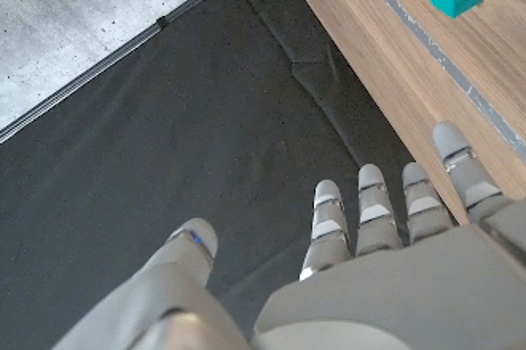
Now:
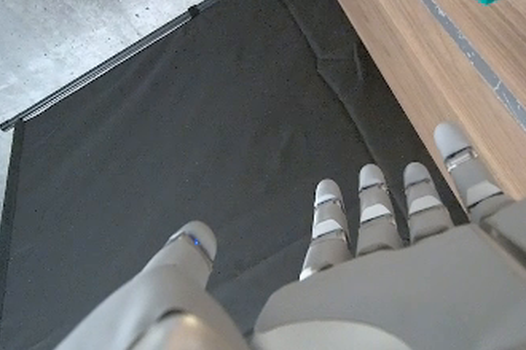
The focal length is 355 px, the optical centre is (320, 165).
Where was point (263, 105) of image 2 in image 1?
[241, 115]
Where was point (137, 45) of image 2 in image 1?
[107, 60]
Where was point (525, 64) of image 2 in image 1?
[494, 70]
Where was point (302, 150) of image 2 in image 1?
[283, 157]
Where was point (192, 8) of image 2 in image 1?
[160, 19]
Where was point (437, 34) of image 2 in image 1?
[408, 39]
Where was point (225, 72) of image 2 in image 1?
[199, 83]
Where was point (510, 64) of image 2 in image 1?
[480, 70]
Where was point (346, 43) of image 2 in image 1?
[320, 47]
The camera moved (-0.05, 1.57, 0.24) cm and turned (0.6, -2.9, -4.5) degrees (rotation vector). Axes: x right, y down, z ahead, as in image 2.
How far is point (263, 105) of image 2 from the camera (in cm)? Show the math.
In image 1: (241, 115)
Lens distortion: small
With the camera's turn undone = (241, 115) rotated by (-0.6, 2.9, 4.5) degrees = (264, 114)
Shift in y = 114 - 105 = 9 px, too small to triangulate
Estimated depth ≈ 74.6 cm
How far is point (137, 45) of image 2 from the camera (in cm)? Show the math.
In image 1: (107, 60)
Lens distortion: small, but non-square pixels can throw off triangulation
Estimated depth ≈ 97.4 cm
